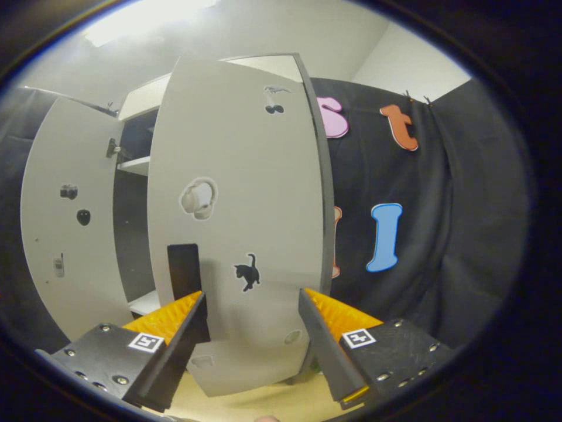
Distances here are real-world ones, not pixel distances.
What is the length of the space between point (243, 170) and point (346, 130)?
0.619m

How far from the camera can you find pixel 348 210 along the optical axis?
0.671 metres

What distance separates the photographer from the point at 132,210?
0.411m

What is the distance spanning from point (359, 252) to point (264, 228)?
0.571 meters

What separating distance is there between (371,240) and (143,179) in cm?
84.6

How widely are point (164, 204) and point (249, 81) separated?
254 millimetres

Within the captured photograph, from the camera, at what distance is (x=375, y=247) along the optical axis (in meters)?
0.675

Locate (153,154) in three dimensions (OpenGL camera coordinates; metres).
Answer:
(-0.133, 0.071, -0.157)

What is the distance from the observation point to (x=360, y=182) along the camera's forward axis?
2.187 feet

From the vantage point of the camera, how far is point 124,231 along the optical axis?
37.3 centimetres

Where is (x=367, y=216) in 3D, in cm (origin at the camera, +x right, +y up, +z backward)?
(33.6, -2.2, -67.1)

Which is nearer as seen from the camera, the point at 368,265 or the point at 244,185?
the point at 244,185

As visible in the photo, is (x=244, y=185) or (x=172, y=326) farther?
(x=244, y=185)

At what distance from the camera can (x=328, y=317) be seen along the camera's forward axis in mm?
99

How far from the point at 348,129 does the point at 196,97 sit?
0.641m

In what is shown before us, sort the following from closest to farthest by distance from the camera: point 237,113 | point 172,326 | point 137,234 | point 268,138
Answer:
1. point 172,326
2. point 237,113
3. point 268,138
4. point 137,234

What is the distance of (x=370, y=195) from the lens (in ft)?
2.191

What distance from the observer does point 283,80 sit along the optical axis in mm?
276

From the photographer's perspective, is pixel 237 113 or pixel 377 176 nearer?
pixel 237 113

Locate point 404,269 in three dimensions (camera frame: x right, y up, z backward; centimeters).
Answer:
(56.5, -28.1, -67.1)

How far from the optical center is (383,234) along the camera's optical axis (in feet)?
2.205

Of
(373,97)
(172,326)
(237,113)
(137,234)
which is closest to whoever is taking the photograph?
(172,326)

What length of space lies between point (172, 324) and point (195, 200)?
5.81 inches
